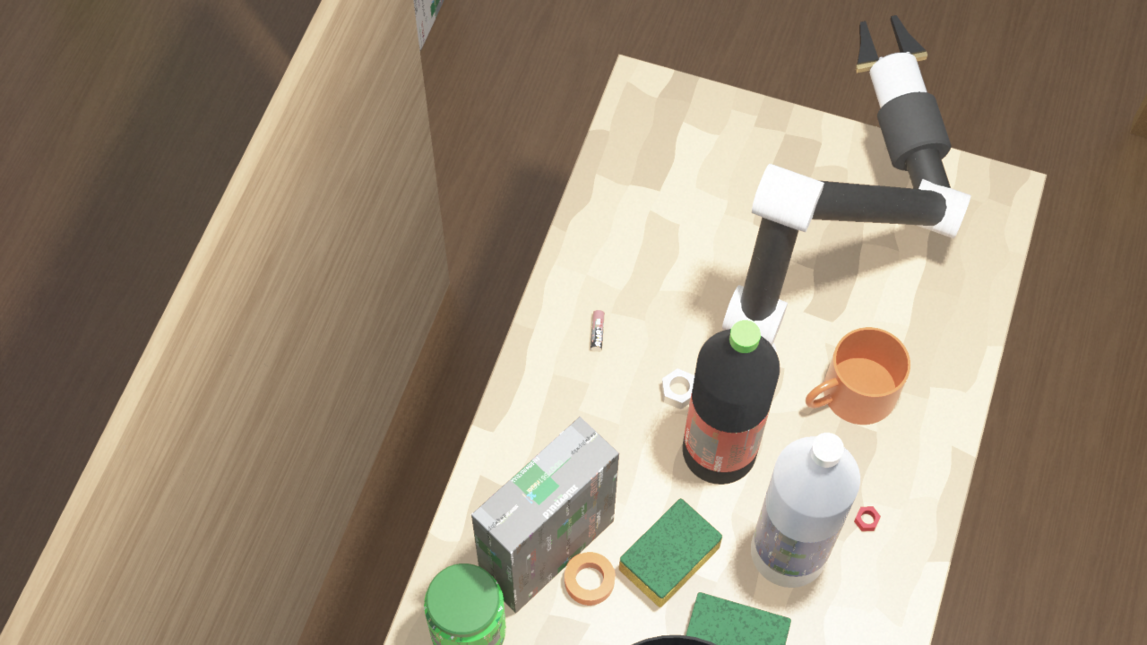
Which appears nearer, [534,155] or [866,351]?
[866,351]

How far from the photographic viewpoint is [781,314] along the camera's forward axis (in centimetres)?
186.1

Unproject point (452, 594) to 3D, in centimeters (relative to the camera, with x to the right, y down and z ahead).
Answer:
(-12.8, 28.6, 174.6)

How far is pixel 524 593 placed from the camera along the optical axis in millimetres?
1829

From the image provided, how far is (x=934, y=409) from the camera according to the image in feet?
6.489

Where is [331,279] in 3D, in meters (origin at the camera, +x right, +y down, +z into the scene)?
(-0.335, -0.059, 2.291)

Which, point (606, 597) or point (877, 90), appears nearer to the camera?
point (606, 597)

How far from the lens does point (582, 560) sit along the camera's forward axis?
6.140ft

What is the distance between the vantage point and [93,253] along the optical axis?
9.967 feet

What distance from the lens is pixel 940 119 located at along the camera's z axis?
6.510 feet

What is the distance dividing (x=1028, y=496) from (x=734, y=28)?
1.084 m

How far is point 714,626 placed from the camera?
1827 millimetres

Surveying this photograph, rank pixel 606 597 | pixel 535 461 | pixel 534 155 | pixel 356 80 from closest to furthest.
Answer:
pixel 535 461
pixel 606 597
pixel 356 80
pixel 534 155

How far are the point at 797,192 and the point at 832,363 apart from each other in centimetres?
30.3

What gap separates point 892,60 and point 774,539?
2.042 ft

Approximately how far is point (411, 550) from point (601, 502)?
1041mm

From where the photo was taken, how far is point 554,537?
1.761 m
